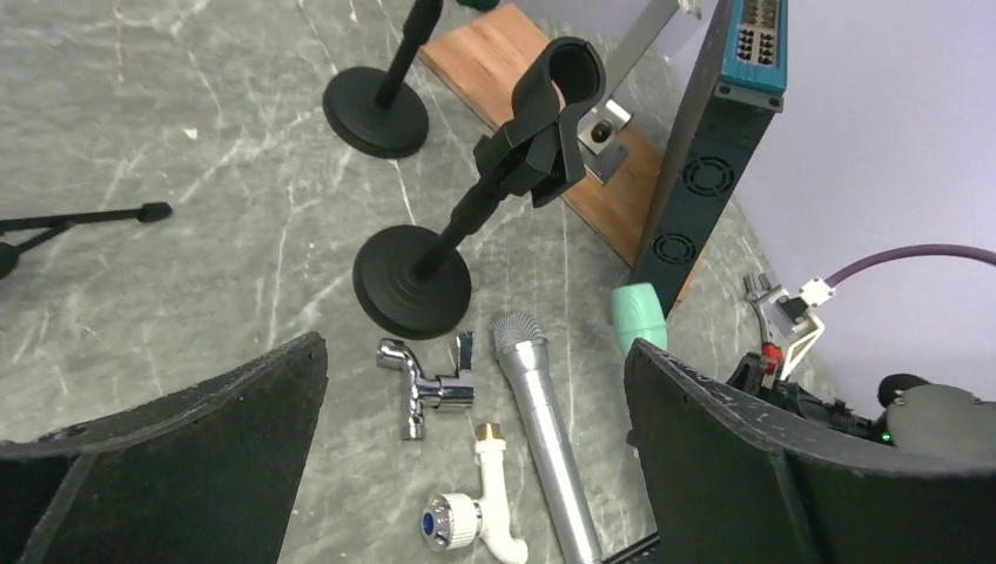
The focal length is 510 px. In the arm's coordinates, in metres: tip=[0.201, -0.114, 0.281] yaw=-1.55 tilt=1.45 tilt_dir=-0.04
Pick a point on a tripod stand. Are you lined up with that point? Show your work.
Tripod stand: at (154, 212)
Going straight down, the gripper lands at: (298, 484)
Offset right in the image ~ -0.144 m
Offset up in the image ~ 0.175 m
Image right, in the arm's axes = (cos(yaw), sin(yaw)) = (cos(-1.55), sin(-1.55)) = (0.021, -1.000)
Image up, in the arm's axes = (-sin(yaw), cos(yaw)) = (1.000, 0.021)
Move = offset right * image right + offset up * image up = -0.144 * (0.021, -1.000) + 0.175 * (1.000, 0.021) = (0.172, 0.148) m
Goal = tip + move = (0.201, -0.114) + (0.172, 0.148) = (0.373, 0.034) m
Distance to move = sqrt(0.172**2 + 0.148**2) = 0.227 m
Lined up (within 0.02 m)? 0.227 >= 0.02, so no
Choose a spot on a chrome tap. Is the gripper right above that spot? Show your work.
Chrome tap: at (444, 393)
Going straight down, the gripper lands at: (298, 484)
Offset right in the image ~ 0.094 m
Offset up in the image ~ 0.075 m
Image right, in the arm's axes = (cos(yaw), sin(yaw)) = (cos(-1.55), sin(-1.55)) = (0.021, -1.000)
Image up, in the arm's axes = (-sin(yaw), cos(yaw)) = (1.000, 0.021)
Move = offset right * image right + offset up * image up = 0.094 * (0.021, -1.000) + 0.075 * (1.000, 0.021) = (0.077, -0.092) m
Goal = tip + move = (0.201, -0.114) + (0.077, -0.092) = (0.278, -0.206) m
Distance to move = sqrt(0.077**2 + (-0.092)**2) = 0.120 m
Lined up (within 0.02 m)? 0.120 >= 0.02, so no
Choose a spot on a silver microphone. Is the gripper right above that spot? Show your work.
Silver microphone: at (520, 341)
Going straight down, the gripper lands at: (298, 484)
Offset right in the image ~ 0.153 m
Offset up in the image ~ 0.127 m
Image right, in the arm's axes = (cos(yaw), sin(yaw)) = (cos(-1.55), sin(-1.55)) = (0.021, -1.000)
Image up, in the arm's axes = (-sin(yaw), cos(yaw)) = (1.000, 0.021)
Move = offset right * image right + offset up * image up = 0.153 * (0.021, -1.000) + 0.127 * (1.000, 0.021) = (0.130, -0.150) m
Goal = tip + move = (0.201, -0.114) + (0.130, -0.150) = (0.331, -0.264) m
Distance to move = sqrt(0.130**2 + (-0.150)**2) = 0.198 m
Lined up (within 0.02 m)? 0.198 >= 0.02, so no
